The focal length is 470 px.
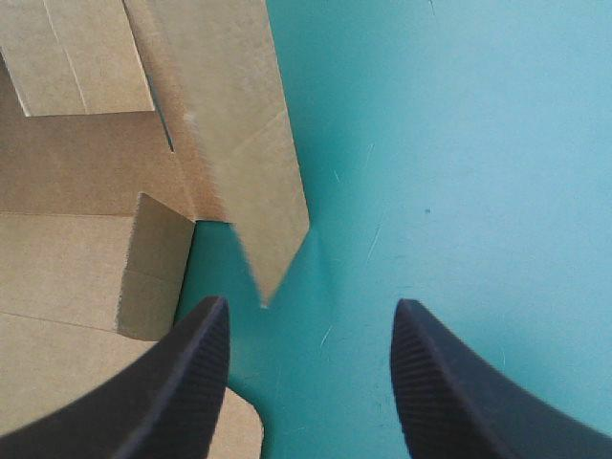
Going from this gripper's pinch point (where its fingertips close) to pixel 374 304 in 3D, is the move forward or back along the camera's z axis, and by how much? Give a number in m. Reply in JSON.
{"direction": "forward", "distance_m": 0.198}

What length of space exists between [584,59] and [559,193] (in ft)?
0.312

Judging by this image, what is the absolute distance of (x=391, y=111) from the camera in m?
0.362

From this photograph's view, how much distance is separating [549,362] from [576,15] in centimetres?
23.3

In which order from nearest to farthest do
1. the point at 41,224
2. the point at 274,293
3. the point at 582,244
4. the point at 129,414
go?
the point at 129,414 < the point at 582,244 < the point at 274,293 < the point at 41,224

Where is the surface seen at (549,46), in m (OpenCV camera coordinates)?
(0.169, -0.111, 0.330)

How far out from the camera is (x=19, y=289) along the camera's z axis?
0.424 meters

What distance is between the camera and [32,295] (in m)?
0.416

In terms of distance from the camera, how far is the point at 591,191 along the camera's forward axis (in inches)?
11.67

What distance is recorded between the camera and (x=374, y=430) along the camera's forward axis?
29.9 centimetres

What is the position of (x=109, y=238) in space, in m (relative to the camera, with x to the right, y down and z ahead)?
(-0.166, 0.027, 0.404)

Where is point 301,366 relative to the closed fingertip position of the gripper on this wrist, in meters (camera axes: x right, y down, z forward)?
(-0.004, 0.078, 0.205)

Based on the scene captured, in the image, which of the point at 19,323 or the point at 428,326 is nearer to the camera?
the point at 428,326

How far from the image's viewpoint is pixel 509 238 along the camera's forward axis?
305mm

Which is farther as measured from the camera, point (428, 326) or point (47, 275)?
point (47, 275)

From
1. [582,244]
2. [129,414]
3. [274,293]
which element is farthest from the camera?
[274,293]

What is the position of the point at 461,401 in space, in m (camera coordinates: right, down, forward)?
(0.025, 0.031, 0.076)

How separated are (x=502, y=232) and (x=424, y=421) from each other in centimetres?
23.7

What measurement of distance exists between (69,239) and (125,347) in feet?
0.386

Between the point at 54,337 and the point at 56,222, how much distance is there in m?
0.102

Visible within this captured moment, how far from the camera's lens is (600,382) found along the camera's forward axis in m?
0.271

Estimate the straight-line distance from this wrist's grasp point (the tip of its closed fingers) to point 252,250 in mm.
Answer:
151

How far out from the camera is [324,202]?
0.360m

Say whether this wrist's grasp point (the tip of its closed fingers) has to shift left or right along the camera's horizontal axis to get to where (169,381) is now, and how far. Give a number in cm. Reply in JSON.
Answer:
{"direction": "left", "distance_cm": 2.4}

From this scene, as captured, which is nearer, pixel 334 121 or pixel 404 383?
pixel 404 383

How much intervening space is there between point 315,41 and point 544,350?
0.291 meters

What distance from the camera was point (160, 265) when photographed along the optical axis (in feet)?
1.105
